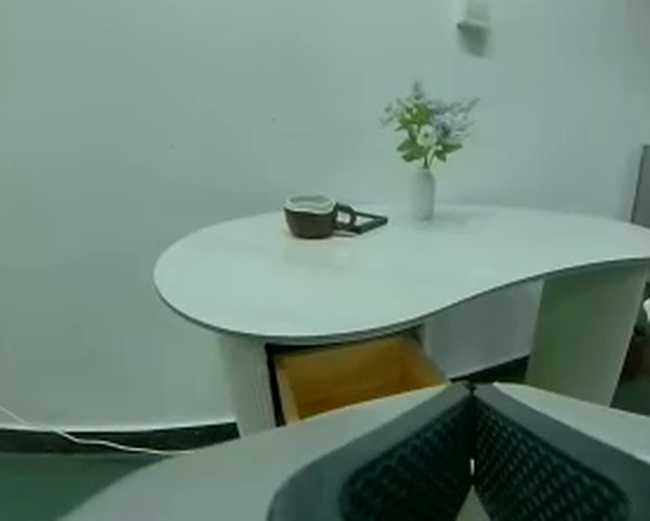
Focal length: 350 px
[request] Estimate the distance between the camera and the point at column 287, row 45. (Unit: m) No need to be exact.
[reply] 0.81 m
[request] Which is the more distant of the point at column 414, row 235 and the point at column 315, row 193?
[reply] The point at column 315, row 193
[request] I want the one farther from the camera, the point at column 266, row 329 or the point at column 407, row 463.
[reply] The point at column 266, row 329
